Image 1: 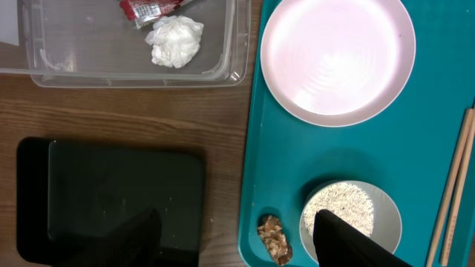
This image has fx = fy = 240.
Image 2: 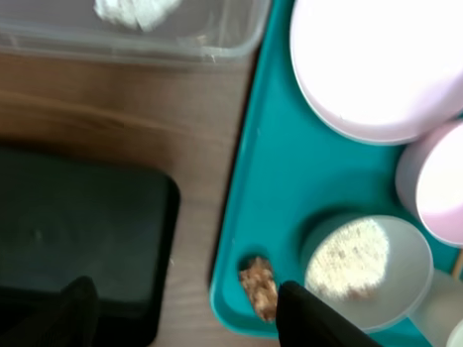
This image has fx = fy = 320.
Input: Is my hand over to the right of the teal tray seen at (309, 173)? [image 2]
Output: No
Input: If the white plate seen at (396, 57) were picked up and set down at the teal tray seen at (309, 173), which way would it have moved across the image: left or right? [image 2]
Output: left
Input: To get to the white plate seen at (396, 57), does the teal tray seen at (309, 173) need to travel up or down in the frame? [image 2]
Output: up
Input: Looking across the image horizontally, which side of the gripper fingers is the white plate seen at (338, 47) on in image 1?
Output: right
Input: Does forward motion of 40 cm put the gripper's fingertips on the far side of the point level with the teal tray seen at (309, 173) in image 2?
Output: Yes
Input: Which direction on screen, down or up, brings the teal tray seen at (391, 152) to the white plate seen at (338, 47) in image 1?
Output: up
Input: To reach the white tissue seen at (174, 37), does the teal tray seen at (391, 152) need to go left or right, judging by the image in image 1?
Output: left
